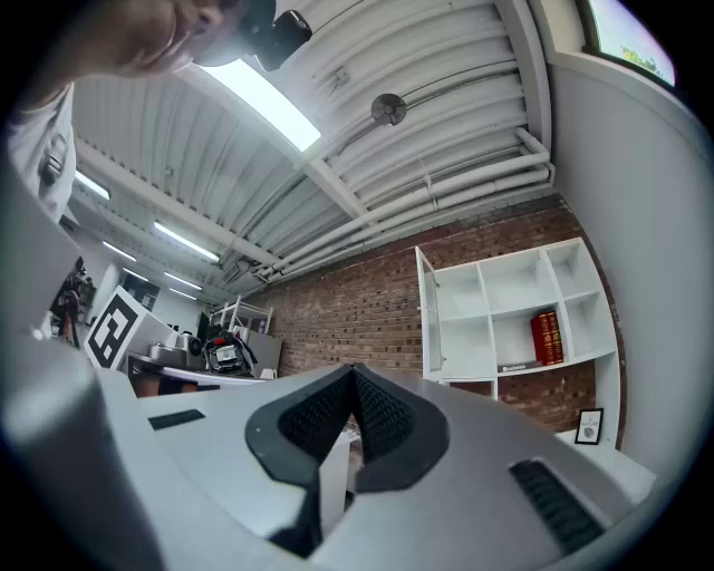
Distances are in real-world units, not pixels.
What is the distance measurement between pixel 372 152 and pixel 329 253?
1217mm

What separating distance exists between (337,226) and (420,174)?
1.180 metres

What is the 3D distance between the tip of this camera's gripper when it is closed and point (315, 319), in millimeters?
2088

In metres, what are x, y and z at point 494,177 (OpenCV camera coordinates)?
(1.092, -0.838, 0.980)

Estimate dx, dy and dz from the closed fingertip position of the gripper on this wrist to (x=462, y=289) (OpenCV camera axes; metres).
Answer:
(0.766, -0.011, 0.989)

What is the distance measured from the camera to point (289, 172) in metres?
1.464

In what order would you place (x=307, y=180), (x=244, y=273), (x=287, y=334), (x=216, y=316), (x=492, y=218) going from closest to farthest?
(x=492, y=218) < (x=307, y=180) < (x=287, y=334) < (x=244, y=273) < (x=216, y=316)

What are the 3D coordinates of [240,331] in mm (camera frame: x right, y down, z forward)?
(-1596, 662, 2002)

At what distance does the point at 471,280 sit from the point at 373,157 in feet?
4.319

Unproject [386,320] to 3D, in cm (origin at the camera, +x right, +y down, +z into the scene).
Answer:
(26.8, 33.3, 147.8)

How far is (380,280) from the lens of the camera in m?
1.689

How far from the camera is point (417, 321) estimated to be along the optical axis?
129.7 centimetres

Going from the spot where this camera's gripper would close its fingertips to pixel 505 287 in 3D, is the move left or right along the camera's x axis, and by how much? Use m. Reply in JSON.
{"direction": "right", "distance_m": 1.009}

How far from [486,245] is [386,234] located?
0.930 metres

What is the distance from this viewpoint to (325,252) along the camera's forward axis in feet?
6.637

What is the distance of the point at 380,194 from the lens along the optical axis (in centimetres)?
164.0

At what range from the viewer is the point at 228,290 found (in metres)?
4.332

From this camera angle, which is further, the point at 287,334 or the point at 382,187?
the point at 287,334

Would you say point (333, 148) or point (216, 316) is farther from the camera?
point (216, 316)

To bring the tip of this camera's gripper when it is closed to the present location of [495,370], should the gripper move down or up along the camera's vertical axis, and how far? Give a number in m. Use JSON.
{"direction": "down", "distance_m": 0.369}

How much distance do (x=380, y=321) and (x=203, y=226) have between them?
2.911 m

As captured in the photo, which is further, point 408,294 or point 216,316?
point 216,316

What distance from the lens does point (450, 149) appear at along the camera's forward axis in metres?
1.117

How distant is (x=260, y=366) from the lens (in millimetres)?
1925

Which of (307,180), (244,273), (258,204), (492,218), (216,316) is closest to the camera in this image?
(492,218)

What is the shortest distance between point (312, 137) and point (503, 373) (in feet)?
5.684

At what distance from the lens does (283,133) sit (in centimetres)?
82.4
